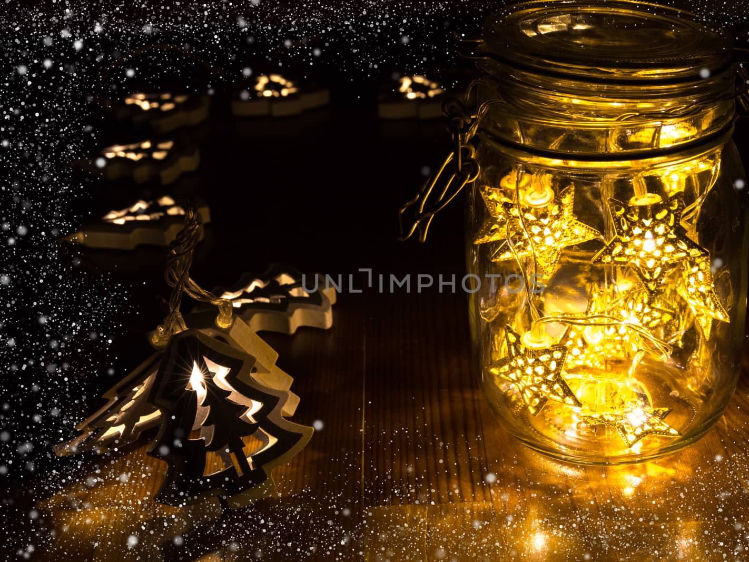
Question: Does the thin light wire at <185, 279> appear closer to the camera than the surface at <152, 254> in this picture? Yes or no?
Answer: yes

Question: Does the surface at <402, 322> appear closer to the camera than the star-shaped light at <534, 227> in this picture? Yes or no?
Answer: no

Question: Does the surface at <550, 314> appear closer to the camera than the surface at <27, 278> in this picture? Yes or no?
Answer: yes

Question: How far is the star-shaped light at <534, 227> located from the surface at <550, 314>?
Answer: about 0.047m

